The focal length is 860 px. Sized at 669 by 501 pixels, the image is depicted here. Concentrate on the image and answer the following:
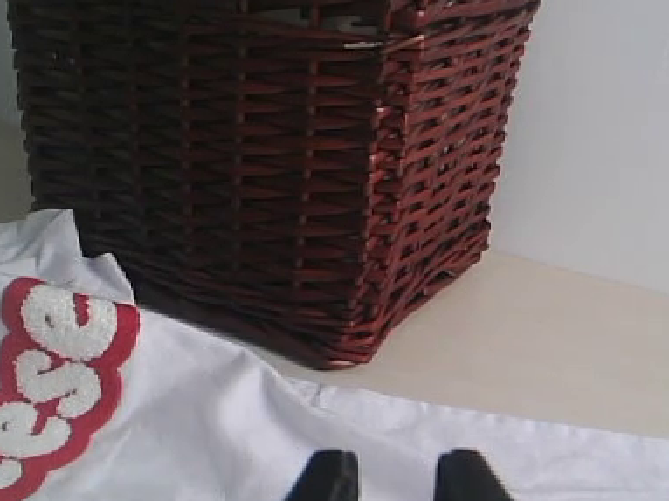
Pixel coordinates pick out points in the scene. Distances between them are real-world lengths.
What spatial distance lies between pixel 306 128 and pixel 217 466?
0.176 m

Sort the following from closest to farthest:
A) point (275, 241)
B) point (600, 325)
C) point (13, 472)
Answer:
point (13, 472), point (275, 241), point (600, 325)

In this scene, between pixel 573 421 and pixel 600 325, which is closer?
pixel 573 421

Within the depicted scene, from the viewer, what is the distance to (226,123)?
1.534 feet

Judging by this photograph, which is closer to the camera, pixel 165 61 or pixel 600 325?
pixel 165 61

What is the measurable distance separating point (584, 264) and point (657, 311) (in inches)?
2.85

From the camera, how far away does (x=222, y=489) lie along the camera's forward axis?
1.372ft

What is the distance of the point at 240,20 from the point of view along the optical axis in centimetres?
42.7

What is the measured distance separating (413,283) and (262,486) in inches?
7.17

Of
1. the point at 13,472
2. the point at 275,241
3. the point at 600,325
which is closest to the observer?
the point at 13,472

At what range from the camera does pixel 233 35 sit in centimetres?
43.6

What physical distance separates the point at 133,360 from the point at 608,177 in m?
0.378

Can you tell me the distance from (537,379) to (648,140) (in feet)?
0.675

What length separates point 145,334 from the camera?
457 mm

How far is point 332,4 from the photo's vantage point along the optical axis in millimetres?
416

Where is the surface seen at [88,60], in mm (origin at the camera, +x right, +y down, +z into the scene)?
(-136, -106, 496)

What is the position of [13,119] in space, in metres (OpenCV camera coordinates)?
(-0.300, -0.122, 0.841)

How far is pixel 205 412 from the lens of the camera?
1.460 feet

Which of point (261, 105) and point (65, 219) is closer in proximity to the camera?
point (261, 105)

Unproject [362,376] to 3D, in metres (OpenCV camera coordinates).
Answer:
(0.017, 0.077, 0.522)

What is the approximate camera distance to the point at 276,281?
0.510m

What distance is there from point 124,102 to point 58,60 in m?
0.052

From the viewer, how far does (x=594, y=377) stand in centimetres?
54.2
